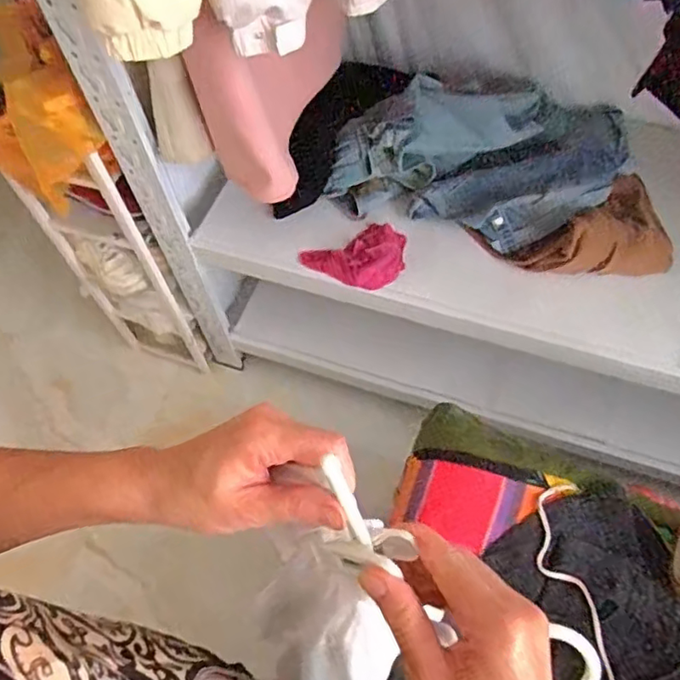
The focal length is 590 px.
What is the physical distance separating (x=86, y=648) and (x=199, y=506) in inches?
3.56

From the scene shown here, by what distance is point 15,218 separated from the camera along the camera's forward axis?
1796 mm

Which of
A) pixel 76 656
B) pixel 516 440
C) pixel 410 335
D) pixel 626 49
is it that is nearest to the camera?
pixel 76 656

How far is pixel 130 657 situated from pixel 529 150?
112.9cm

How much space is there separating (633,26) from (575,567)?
106.7 centimetres

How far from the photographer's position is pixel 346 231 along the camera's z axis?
1154 mm

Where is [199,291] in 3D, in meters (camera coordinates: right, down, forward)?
(-0.308, -0.105, 1.290)

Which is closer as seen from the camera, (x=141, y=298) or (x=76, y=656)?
(x=76, y=656)

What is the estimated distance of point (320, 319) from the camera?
5.285 ft

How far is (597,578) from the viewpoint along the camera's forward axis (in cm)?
80.4

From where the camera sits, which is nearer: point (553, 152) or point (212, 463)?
point (212, 463)

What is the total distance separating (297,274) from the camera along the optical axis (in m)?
1.110

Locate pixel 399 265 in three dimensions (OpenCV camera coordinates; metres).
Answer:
(0.109, -0.137, 1.086)

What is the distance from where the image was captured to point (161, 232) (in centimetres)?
111.6

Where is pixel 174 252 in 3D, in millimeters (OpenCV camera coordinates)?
(-328, -173, 1171)

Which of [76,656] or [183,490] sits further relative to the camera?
[183,490]

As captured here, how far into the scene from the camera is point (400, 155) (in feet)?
3.758

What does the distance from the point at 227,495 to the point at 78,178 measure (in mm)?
805

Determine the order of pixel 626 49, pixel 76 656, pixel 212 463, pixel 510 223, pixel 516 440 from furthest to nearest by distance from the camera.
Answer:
pixel 626 49, pixel 510 223, pixel 516 440, pixel 212 463, pixel 76 656

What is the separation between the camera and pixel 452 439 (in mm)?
934

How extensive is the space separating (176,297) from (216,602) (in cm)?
64.7

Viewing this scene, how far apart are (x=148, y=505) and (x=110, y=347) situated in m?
1.382

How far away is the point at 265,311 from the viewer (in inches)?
62.50
